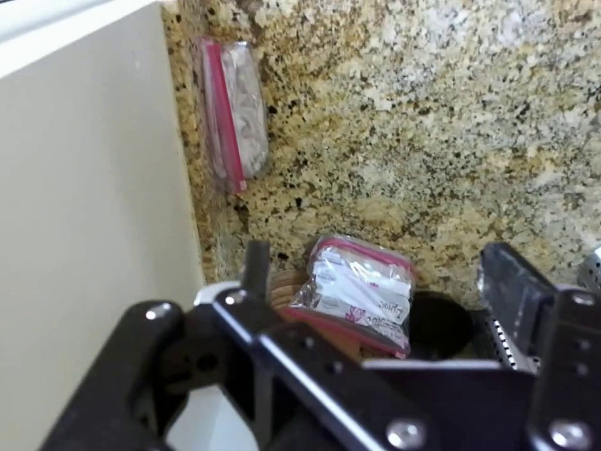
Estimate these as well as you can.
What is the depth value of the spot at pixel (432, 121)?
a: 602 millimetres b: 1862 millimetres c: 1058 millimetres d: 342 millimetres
a
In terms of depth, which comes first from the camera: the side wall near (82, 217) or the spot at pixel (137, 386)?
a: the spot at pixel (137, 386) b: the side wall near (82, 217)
a
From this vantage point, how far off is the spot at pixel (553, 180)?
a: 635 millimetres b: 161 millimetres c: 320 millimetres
a
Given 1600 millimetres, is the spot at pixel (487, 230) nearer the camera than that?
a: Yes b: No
a
